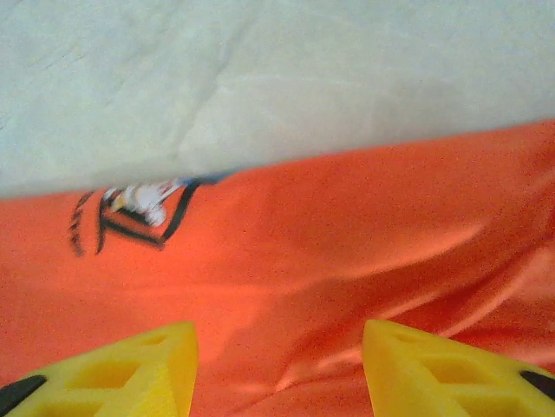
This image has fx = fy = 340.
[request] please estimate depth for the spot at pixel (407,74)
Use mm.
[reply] 112 millimeters.
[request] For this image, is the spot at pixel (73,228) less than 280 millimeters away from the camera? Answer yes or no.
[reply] Yes.
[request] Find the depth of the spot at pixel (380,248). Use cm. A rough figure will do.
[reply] 11 centimeters.
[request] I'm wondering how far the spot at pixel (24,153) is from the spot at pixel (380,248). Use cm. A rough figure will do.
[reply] 19 centimeters.
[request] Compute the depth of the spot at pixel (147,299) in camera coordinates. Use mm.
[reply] 157 millimeters.
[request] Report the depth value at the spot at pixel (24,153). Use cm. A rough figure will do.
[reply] 18 centimeters.
